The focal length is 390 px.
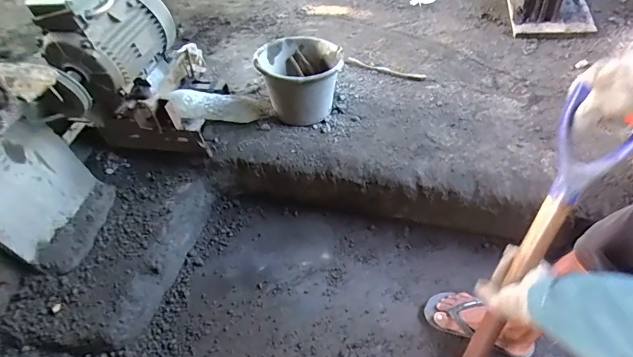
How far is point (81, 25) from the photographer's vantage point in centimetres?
88.0

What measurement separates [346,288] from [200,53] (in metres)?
1.057

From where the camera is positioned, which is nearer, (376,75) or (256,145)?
(256,145)

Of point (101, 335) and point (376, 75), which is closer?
point (101, 335)

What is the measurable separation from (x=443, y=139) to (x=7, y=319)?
1172mm

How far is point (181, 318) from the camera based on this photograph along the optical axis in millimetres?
1073

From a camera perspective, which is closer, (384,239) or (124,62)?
(124,62)

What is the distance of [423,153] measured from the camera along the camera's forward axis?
1.087m

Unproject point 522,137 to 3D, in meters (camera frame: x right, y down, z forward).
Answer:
(0.603, -0.120, 1.088)

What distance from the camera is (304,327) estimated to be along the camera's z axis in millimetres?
1032

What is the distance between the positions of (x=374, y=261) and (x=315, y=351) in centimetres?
28.8

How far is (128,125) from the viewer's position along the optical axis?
1.117 metres

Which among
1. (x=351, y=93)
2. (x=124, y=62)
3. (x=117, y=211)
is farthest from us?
(x=351, y=93)

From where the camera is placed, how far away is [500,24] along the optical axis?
1.478 metres

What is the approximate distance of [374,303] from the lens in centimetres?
105.0

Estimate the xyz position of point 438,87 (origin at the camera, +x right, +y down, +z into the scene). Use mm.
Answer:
(424, -317, 1307)

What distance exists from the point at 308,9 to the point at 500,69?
85.4 centimetres

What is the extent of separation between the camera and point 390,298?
1.054 metres

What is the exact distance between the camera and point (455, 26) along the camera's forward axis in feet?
4.931

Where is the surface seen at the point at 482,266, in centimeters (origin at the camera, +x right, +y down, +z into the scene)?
(46.5, 24.5, 105.6)

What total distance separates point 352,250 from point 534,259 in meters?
0.605

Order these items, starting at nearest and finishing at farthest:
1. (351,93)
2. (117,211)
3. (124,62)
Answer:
1. (124,62)
2. (117,211)
3. (351,93)

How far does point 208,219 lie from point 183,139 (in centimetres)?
26.4
